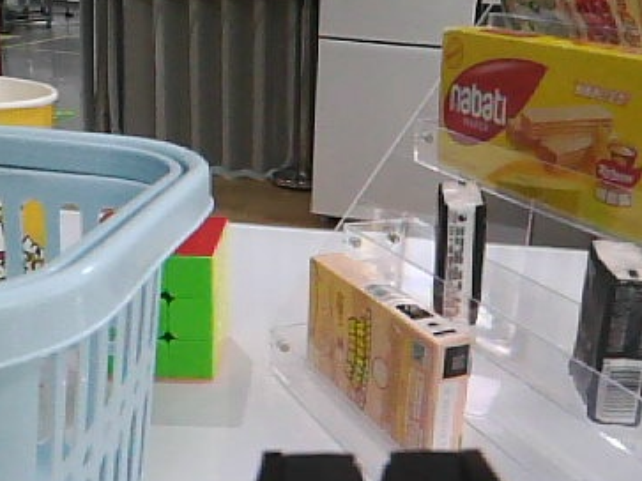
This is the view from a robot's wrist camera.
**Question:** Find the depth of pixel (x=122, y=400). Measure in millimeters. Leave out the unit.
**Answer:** 366

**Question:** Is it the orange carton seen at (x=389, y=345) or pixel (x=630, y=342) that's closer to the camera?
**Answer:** pixel (x=630, y=342)

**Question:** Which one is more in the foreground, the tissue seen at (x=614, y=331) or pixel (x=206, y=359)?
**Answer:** tissue seen at (x=614, y=331)

